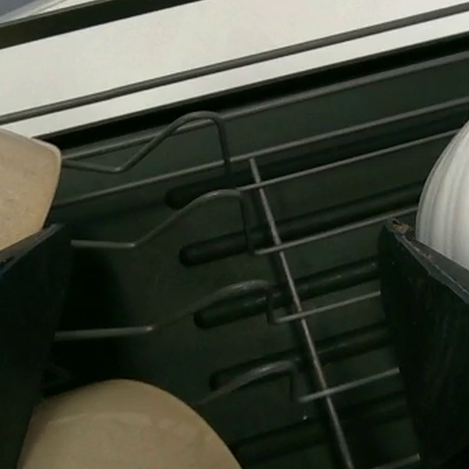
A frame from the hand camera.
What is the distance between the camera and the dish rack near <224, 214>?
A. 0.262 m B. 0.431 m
A. 0.262 m

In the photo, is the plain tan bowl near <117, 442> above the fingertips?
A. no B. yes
A. no

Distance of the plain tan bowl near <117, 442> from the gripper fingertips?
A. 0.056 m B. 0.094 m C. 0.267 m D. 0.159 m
A. 0.056 m

